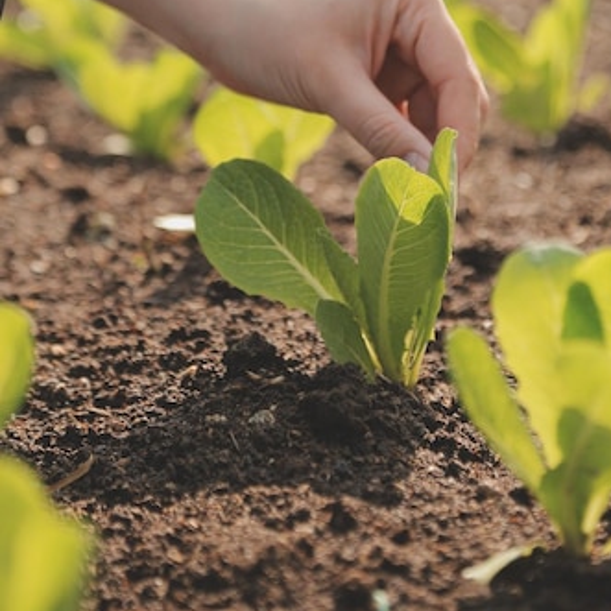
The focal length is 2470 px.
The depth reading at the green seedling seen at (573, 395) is 73.1 cm.
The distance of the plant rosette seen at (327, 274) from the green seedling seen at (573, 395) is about 18.5 cm.
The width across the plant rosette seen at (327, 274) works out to 9.2 cm.
